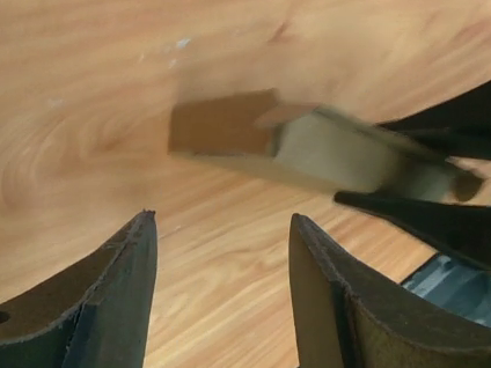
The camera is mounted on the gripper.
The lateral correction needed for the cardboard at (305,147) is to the right.
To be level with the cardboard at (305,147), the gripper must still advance 0.055 m.
